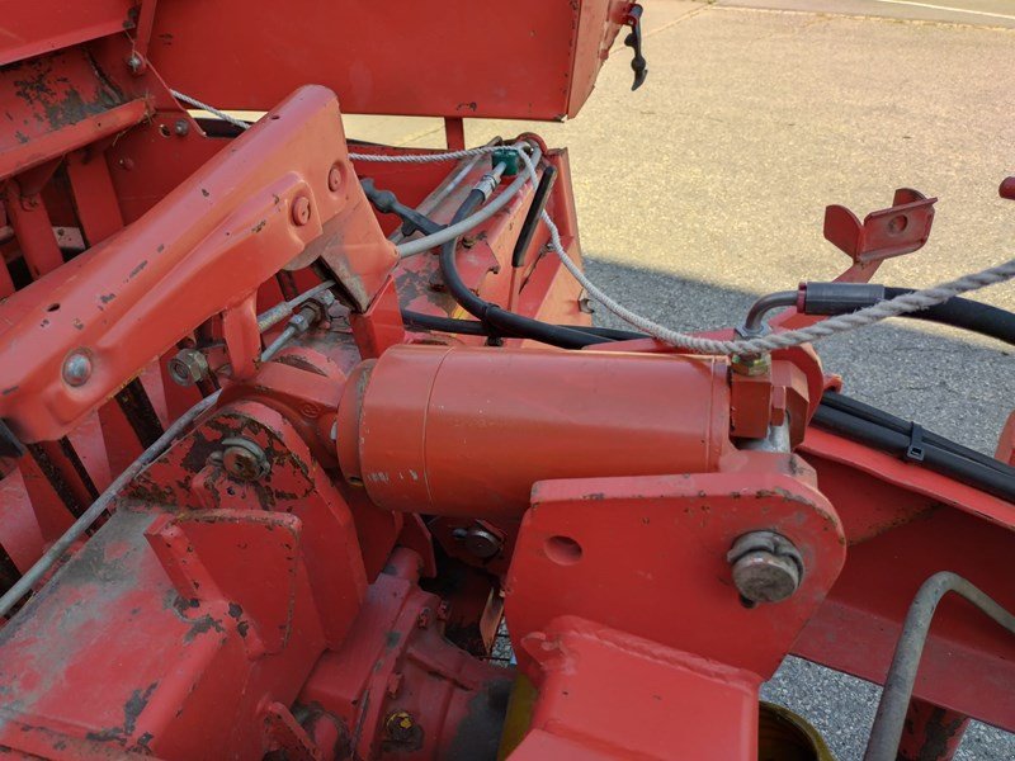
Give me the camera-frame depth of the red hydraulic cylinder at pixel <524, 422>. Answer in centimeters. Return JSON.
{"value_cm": 105.8}
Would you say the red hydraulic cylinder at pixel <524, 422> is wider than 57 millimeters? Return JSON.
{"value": true}
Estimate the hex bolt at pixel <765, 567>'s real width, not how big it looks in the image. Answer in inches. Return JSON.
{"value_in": 2.2}
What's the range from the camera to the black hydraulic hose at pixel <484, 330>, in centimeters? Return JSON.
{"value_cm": 142.0}
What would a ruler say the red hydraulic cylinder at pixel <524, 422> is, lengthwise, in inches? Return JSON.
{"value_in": 13.1}
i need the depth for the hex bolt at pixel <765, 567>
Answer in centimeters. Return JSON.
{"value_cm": 96.1}
